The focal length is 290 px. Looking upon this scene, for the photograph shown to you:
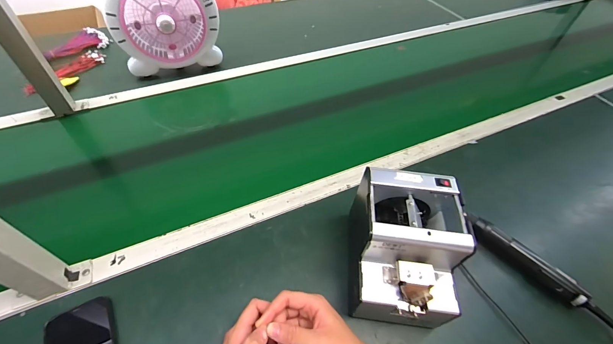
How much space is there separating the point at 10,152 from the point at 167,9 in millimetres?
469

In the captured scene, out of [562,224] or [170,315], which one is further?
[562,224]

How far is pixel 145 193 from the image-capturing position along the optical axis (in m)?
1.003

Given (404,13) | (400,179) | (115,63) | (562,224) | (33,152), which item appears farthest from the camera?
(404,13)

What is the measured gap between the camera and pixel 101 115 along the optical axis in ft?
2.686

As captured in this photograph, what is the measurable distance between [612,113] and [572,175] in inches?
11.80

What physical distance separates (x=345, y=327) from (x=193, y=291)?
235 millimetres

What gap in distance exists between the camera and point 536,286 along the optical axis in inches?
18.84

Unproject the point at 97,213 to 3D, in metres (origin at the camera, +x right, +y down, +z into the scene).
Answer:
(-0.649, 0.127, 0.894)

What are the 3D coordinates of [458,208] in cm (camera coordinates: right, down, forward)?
(20.2, 4.9, 39.9)

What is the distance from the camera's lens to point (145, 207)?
1.004 m

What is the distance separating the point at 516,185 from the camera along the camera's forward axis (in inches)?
24.19

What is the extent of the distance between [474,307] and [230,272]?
0.382 m

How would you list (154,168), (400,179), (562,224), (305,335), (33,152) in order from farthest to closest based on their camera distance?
(154,168)
(33,152)
(562,224)
(400,179)
(305,335)

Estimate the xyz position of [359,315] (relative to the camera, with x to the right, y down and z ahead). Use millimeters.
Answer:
(76, 209, 436)

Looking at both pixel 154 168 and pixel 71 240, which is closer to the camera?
pixel 71 240

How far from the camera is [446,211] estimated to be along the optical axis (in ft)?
1.404

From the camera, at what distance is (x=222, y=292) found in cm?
44.4

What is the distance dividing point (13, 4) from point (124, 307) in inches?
87.43

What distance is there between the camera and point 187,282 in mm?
448

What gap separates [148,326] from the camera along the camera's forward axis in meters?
0.412

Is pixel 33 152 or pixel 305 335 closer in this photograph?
pixel 305 335

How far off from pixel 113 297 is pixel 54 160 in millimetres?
457
